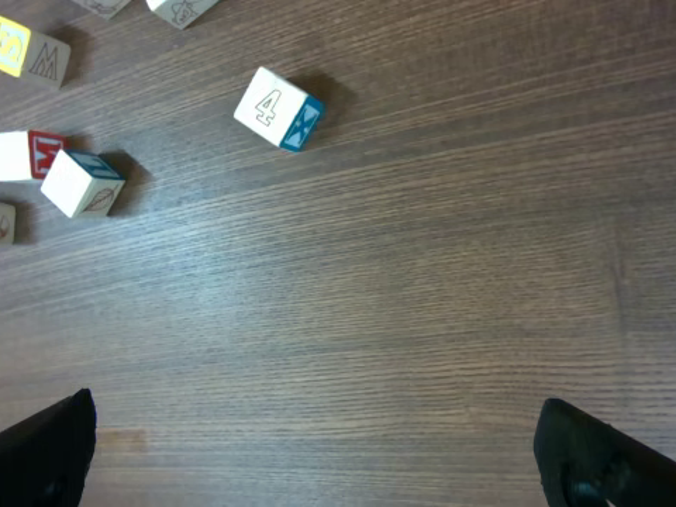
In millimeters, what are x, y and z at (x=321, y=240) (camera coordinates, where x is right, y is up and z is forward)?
(-9, 8, 259)

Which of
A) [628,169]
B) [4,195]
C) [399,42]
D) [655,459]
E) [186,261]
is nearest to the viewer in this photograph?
[655,459]

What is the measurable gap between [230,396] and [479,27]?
25.0cm

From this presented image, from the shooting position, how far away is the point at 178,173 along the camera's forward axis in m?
0.278

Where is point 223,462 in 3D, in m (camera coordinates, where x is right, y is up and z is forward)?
(-0.074, -0.134, 0.288)

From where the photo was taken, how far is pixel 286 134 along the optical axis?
231mm

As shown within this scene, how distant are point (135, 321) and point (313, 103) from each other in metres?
0.183

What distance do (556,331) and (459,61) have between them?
0.473 ft

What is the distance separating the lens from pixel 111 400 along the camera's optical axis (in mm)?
307

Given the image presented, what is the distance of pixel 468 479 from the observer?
250mm

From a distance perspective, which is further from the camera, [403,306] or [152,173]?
[152,173]

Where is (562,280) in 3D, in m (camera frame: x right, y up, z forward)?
(0.110, -0.014, 0.230)

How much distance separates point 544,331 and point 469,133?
0.351 ft

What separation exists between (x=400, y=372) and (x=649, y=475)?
0.626 ft

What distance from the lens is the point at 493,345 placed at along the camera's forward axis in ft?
0.789

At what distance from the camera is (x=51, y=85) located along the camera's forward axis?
289 millimetres

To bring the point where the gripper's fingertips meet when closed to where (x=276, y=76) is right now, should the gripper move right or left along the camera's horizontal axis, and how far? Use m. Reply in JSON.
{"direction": "left", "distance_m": 0.026}

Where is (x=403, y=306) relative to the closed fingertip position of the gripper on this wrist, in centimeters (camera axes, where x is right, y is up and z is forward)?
(4.0, 0.6, 15.6)

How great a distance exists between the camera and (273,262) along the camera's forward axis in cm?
26.7

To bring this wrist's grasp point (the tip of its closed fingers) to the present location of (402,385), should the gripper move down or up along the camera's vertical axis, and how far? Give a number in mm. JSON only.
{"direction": "down", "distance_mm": 38}

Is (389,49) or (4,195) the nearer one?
(389,49)

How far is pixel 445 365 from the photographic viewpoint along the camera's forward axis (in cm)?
24.8

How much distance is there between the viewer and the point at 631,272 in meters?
0.222

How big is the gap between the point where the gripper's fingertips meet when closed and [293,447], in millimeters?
199

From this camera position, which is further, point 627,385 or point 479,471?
point 479,471

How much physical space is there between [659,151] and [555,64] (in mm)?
62

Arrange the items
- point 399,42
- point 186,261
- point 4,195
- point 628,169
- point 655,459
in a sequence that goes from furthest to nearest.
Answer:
point 4,195 → point 186,261 → point 399,42 → point 628,169 → point 655,459
